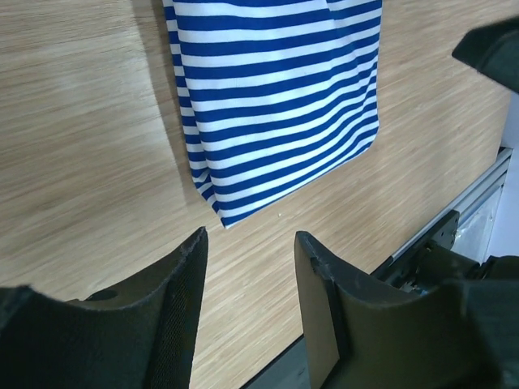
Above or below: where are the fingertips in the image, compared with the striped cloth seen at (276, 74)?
below
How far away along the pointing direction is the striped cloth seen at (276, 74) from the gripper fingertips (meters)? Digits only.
0.064
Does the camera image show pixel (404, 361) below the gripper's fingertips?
yes
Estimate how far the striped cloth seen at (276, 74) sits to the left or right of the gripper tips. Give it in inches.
0.5 right
